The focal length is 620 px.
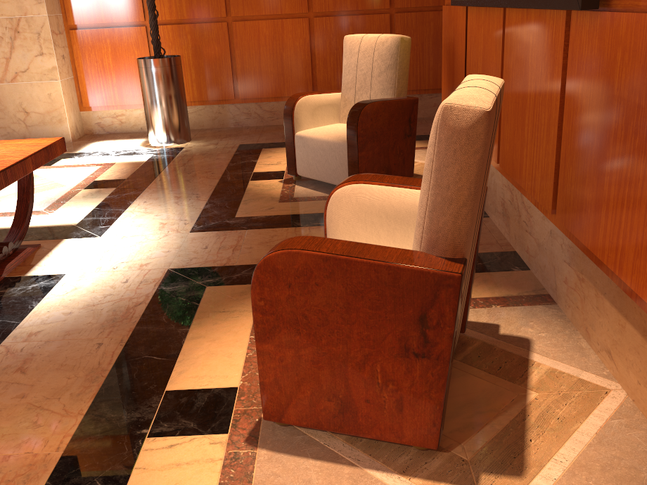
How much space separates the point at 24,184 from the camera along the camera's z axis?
3445mm

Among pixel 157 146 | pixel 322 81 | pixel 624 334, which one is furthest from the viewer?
pixel 322 81

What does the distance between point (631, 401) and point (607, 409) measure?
9 centimetres

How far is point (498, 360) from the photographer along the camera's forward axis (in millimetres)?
2147

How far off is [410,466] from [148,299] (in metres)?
1.49

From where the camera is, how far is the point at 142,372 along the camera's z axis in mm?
2204

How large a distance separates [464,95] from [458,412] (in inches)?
38.0

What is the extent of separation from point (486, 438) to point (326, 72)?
502 centimetres

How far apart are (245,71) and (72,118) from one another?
1.79 metres

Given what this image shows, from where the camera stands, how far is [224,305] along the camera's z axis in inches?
105

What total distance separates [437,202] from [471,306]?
111 cm

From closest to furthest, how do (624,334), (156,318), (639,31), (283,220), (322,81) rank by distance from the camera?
(639,31)
(624,334)
(156,318)
(283,220)
(322,81)

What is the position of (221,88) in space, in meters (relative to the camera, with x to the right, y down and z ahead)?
(-1.04, -1.56, 6.29)

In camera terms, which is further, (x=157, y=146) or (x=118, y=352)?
(x=157, y=146)

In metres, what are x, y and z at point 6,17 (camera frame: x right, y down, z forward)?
(-2.93, -2.09, 5.74)

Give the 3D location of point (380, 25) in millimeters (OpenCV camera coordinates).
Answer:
(558, -2139, 6071)

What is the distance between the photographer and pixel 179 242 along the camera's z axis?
11.1ft

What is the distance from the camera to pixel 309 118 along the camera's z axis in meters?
4.27

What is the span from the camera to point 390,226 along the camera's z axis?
2161 millimetres

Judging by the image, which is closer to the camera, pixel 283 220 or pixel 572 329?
pixel 572 329

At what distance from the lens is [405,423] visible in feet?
5.54

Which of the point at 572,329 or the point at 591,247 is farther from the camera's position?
the point at 572,329

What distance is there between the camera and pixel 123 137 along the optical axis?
246 inches
